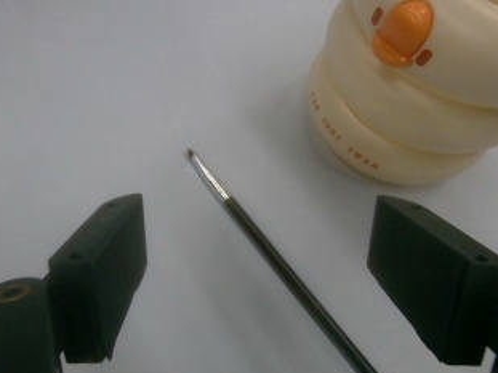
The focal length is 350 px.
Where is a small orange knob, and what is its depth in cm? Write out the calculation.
Location: (401, 36)
Edge pixels: (384, 20), (423, 43)
Size in pixels = √((423 - 384)² + (43 - 20)²) = 45 px
True size ≈ 1.6 cm
Distance from the camera = focal length × true size / size in pixels = 350 × 1.6 / 45 = 12.4 cm
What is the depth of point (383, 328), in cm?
16.2
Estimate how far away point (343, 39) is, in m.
0.15
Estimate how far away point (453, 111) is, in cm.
13.7
